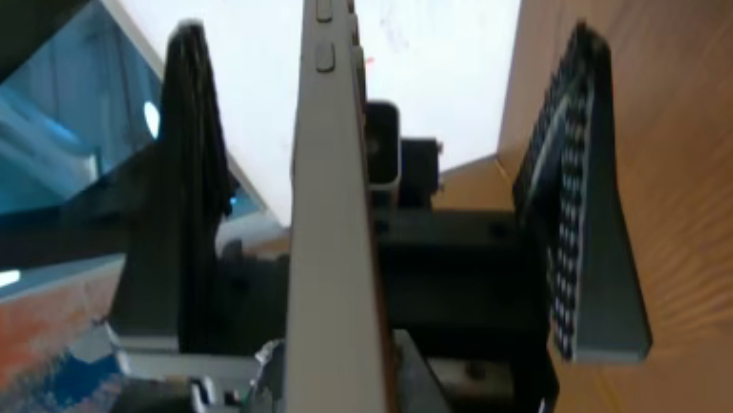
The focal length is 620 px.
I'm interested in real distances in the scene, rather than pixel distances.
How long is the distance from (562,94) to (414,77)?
0.542 meters

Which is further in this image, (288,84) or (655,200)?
(288,84)

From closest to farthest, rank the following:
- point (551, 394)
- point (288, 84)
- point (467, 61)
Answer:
point (551, 394), point (288, 84), point (467, 61)

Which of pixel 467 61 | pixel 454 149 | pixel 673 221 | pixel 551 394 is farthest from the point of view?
pixel 454 149

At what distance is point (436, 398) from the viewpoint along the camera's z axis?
0.080 m

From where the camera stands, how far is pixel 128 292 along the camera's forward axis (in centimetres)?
15.1

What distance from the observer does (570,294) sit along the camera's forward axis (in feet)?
0.519

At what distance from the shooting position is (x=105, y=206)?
0.905m

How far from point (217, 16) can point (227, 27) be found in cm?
1.8

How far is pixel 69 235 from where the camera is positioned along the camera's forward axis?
92.2 cm

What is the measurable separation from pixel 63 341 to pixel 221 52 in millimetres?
596

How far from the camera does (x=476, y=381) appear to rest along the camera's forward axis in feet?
0.572

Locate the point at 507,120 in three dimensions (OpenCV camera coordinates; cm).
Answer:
(18.6, -11.5, 83.1)

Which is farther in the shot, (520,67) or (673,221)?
(520,67)

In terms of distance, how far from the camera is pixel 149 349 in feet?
0.502

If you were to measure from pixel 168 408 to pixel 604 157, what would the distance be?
0.585 feet

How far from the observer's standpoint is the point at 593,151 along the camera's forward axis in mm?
145

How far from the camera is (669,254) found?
51.7cm

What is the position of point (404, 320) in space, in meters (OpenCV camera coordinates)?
(0.011, 0.034, 0.190)

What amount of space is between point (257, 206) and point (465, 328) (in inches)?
27.35

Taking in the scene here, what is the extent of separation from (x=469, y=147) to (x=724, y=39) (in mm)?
553

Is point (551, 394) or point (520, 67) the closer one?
point (551, 394)

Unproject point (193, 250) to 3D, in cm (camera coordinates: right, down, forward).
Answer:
(-4.6, 1.1, 16.1)
